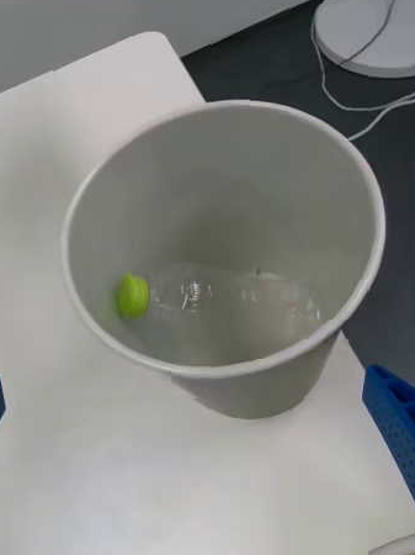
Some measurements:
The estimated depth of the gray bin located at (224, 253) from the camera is 19.8 inches.
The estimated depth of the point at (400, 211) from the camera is 53.5 inches.
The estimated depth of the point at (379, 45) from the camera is 64.4 inches.
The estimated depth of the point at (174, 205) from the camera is 16.6 inches.
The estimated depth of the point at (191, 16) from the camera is 66.9 inches.
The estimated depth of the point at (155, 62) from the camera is 29.3 inches.
